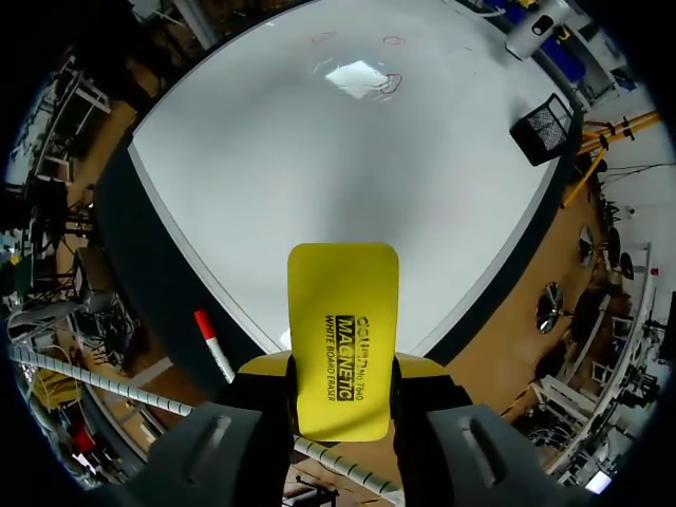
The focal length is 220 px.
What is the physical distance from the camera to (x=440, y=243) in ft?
0.77

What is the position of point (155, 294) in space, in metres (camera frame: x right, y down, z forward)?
(-0.269, 0.051, 0.232)

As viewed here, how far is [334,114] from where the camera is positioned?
22.9 cm

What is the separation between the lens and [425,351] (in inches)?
9.34

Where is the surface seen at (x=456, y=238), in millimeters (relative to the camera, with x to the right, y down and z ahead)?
(132, -24, 235)

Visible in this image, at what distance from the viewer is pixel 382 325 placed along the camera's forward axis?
8.6 cm

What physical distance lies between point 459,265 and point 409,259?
0.216ft

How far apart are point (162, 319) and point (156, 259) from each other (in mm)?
87

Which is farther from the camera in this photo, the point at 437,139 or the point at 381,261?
the point at 437,139

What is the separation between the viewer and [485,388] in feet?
0.85

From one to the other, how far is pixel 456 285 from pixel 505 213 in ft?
0.41

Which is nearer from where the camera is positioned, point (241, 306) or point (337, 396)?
point (337, 396)

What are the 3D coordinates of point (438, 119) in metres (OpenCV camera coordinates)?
(0.124, -0.181, 0.231)

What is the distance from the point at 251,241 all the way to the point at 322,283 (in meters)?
0.17

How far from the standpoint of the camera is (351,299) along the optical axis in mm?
86

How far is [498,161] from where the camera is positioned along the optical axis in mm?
233

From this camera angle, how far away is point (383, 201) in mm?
232

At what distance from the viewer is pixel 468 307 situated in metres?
0.24

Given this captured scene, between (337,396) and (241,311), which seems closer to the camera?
(337,396)

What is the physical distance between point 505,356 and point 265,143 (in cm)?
45.4

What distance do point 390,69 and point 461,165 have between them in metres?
0.17
